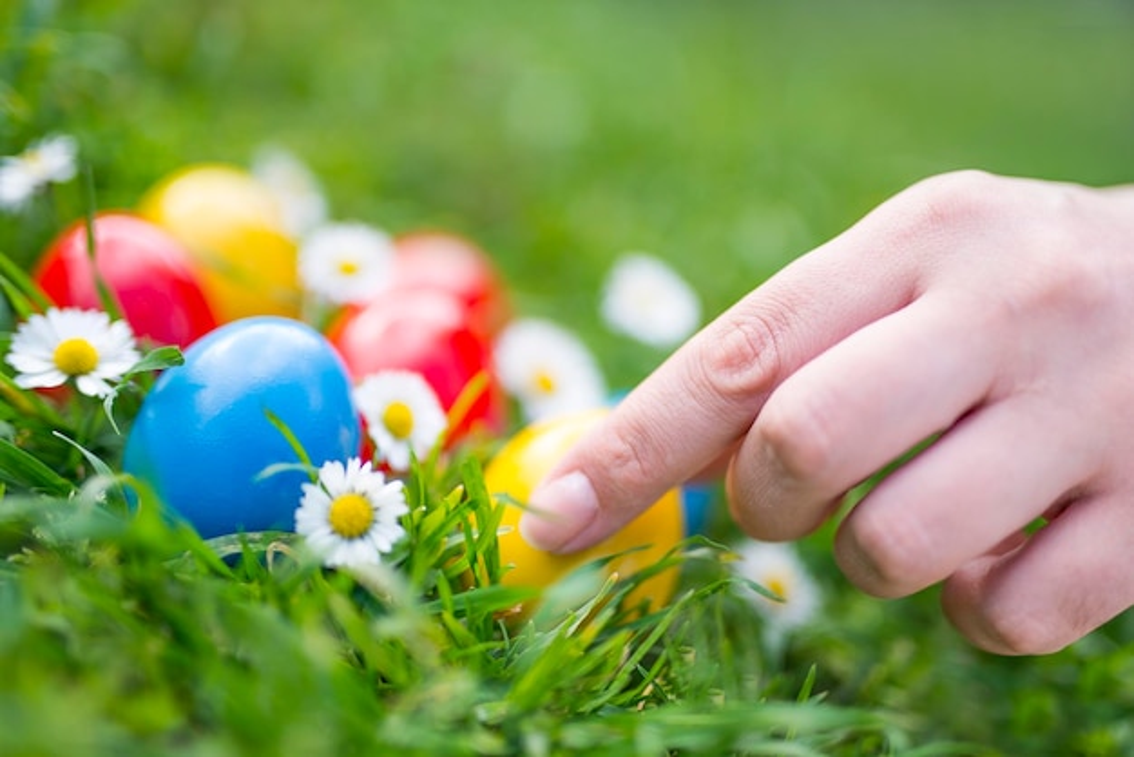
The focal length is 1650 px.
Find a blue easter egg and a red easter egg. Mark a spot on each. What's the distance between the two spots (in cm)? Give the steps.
Blue easter egg: at (236, 424), depth ≈ 28.5 cm
Red easter egg: at (129, 277), depth ≈ 32.2 cm
Offset across the image ≈ 4.0 cm
Depth offset = 32.2 - 28.5 = 3.7 cm
Total distance = √(offset across the image² + depth offset²) = √(4.0² + 3.7²) = 5.4 cm
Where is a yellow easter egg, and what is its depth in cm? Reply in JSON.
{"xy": [555, 567], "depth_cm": 29.9}
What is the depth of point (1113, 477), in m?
0.27
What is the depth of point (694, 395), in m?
0.28
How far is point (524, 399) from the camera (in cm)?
37.4
